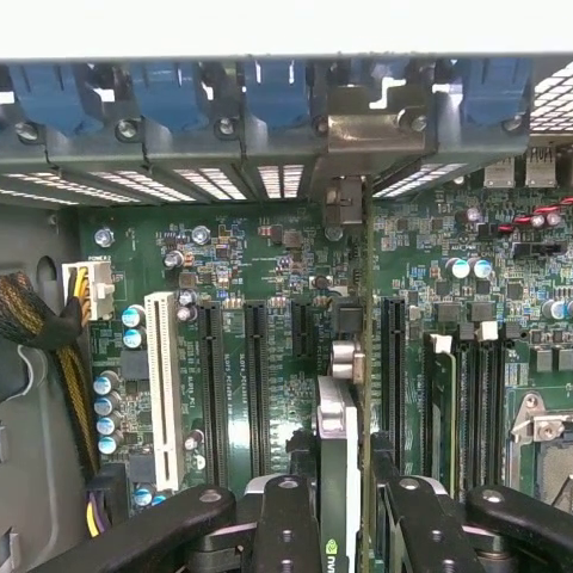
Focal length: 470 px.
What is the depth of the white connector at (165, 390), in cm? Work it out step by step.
Actual size ≈ 1.3 cm
Edge pixels: (150, 392), (180, 390)
Apparent size = √((180 - 150)² + (392 - 390)²) = 30 px
Depth = focal length × actual size / apparent size = 470 × 1.3 / 30 = 20.4 cm
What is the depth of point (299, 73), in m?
0.086
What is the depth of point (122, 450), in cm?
21.6
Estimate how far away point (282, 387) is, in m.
0.217
